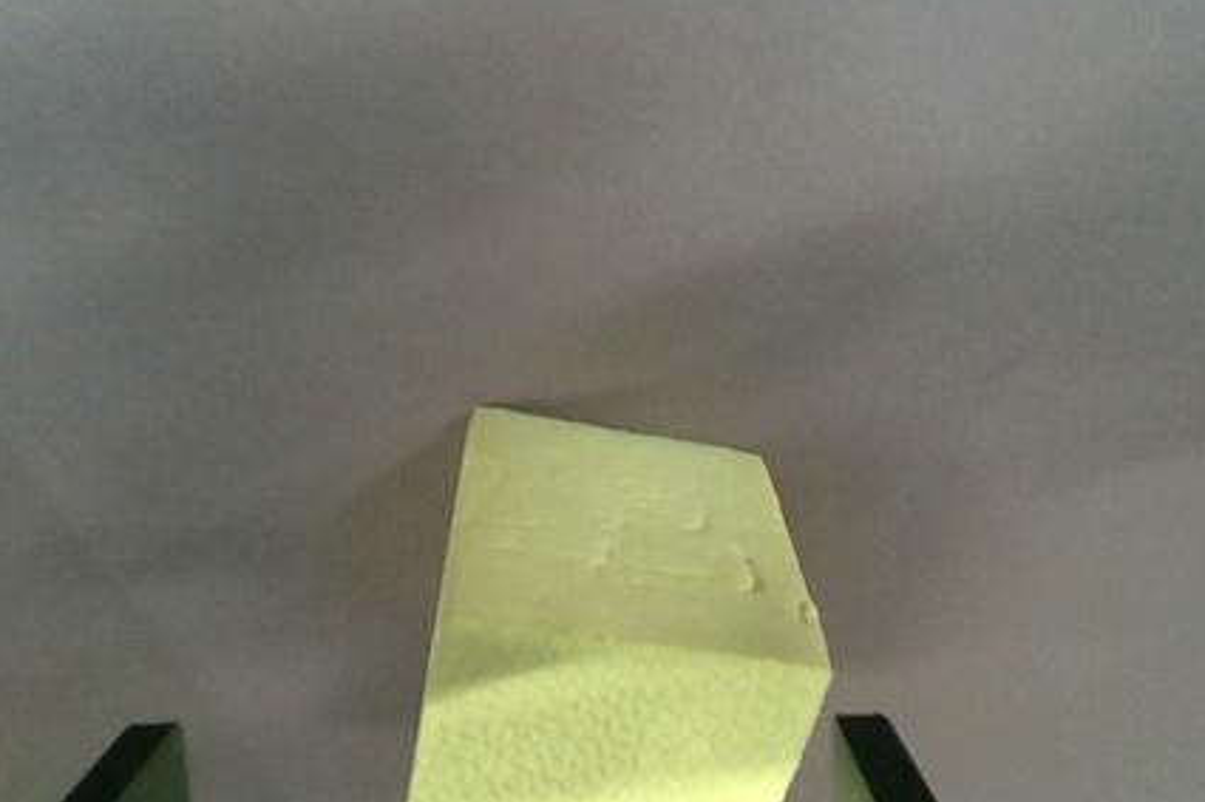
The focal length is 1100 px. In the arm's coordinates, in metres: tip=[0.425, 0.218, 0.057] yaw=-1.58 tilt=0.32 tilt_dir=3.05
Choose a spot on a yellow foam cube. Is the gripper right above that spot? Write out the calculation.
Yellow foam cube: pixel (630, 667)
Where the gripper would land: (513, 726)
Error right in the image ≈ 0.017 m
Error up in the image ≈ 0.011 m
Image right, in the arm's axes = (cos(yaw), sin(yaw)) = (cos(-1.58), sin(-1.58)) = (-0.009, -1.000)
Image up, in the arm's axes = (-sin(yaw), cos(yaw)) = (1.000, -0.009)
Move = error right · image right + error up · image up = 0.017 · (-0.009, -1.000) + 0.011 · (1.000, -0.009) = (0.011, -0.017) m
Goal = tip + move = (0.425, 0.218) + (0.011, -0.017) = (0.436, 0.201) m
Length of the move = √(0.011² + (-0.017)²) = 0.02025 m
Lined up (within 0.02 m)? 0.02025 ≥ 0.02, so no
